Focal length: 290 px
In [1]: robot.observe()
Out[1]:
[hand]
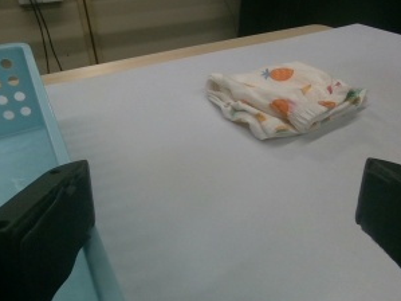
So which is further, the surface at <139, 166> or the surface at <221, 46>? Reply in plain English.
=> When the surface at <139, 166> and the surface at <221, 46> are compared by camera distance, the farther is the surface at <221, 46>.
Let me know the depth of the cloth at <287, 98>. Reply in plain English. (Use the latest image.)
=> Relative to the camera, the cloth at <287, 98> sits at a depth of 28.9 cm.
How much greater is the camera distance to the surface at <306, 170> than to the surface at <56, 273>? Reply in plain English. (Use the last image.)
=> From the viewpoint, the surface at <306, 170> is farther than the surface at <56, 273> by approximately 18.0 cm.
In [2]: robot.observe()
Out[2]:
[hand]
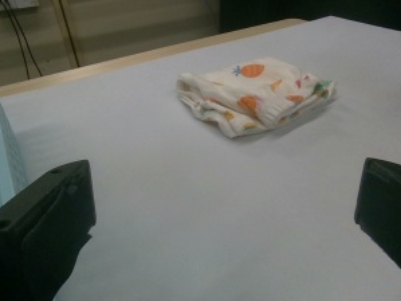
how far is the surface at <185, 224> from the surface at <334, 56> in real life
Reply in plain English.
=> As the crow flies, the surface at <334, 56> to the surface at <185, 224> is 38.1 cm.
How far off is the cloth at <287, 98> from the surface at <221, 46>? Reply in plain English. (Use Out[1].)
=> distance from the surface at <221, 46> to the cloth at <287, 98> is roughly 32.4 cm
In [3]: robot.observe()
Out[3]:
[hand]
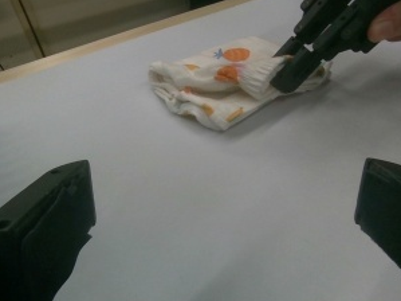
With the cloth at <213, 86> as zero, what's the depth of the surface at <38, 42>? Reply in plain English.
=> In this image, the surface at <38, 42> is behind the cloth at <213, 86> by roughly 105.3 cm.
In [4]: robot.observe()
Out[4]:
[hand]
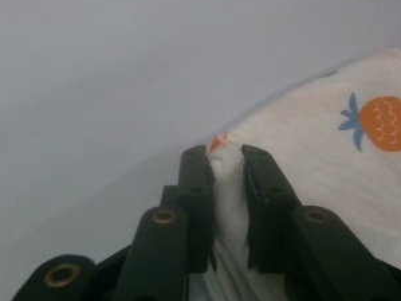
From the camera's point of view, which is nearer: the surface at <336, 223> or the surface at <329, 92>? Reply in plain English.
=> In the depth comparison of the surface at <336, 223> and the surface at <329, 92>, the closer one is the surface at <336, 223>.
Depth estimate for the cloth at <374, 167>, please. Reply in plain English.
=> From where the picture was taken, the cloth at <374, 167> is about 11.4 cm away.
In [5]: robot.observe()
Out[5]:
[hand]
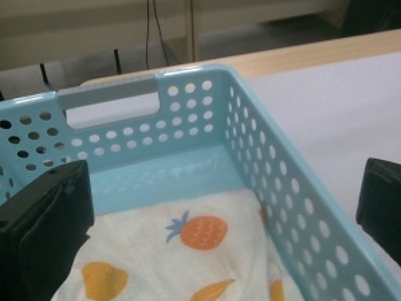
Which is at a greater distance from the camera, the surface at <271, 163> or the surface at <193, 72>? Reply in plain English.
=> Between the surface at <193, 72> and the surface at <271, 163>, the one that lies farther from the camera is the surface at <193, 72>.
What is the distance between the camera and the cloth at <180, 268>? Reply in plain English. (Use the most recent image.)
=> From where the picture was taken, the cloth at <180, 268> is about 19.5 cm away.
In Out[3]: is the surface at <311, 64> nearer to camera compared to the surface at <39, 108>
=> yes
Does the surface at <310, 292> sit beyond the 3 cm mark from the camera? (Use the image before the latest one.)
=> yes
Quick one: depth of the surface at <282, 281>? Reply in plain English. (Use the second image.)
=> Looking through the camera, the surface at <282, 281> is about 17.0 cm away.
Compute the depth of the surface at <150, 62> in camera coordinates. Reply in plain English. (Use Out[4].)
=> The surface at <150, 62> sits 14.4 cm from the camera.
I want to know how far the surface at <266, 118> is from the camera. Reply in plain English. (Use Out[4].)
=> The surface at <266, 118> appears at a camera distance of 10.5 cm.
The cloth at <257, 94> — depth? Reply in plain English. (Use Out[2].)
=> The estimated depth of the cloth at <257, 94> from the camera is 29.4 cm.
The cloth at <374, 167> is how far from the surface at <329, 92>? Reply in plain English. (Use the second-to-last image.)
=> Between the surface at <329, 92> and the cloth at <374, 167>, the distance is 3.5 cm.
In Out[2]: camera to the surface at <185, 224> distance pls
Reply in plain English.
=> The estimated depth of the surface at <185, 224> from the camera is 20.4 cm.
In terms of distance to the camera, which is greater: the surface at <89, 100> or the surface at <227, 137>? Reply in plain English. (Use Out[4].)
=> Of the surface at <89, 100> and the surface at <227, 137>, the one with the larger depth is the surface at <89, 100>.
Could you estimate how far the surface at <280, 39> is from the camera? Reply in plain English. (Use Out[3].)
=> The camera sees the surface at <280, 39> at a depth of 39.1 cm.
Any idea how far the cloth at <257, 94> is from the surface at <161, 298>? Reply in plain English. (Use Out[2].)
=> A string stretched from the cloth at <257, 94> to the surface at <161, 298> would measure 20.6 cm.
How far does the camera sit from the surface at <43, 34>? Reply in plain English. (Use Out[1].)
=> The photo places the surface at <43, 34> at a depth of 124.1 cm.
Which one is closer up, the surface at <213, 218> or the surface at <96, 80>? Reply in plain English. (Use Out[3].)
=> Checking the surface at <213, 218> against the surface at <96, 80>, the one with less depth is the surface at <213, 218>.
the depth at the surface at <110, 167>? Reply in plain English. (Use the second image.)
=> The distance from the camera to the surface at <110, 167> comes out to 25.5 cm.
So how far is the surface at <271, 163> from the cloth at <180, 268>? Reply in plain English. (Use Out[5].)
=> The vector from the surface at <271, 163> to the cloth at <180, 268> has a length of 9.4 cm.
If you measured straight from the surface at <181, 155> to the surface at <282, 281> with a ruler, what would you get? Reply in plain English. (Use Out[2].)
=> In the real scene, the surface at <181, 155> and the surface at <282, 281> are separated by 13.7 cm, point to point.
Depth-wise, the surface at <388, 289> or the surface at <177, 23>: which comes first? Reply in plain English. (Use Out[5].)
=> For the surface at <388, 289> versus the surface at <177, 23>, closer to the camera is the surface at <388, 289>.
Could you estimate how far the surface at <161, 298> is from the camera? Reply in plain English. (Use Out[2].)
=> Seen from the camera, the surface at <161, 298> lies at a depth of 16.4 cm.
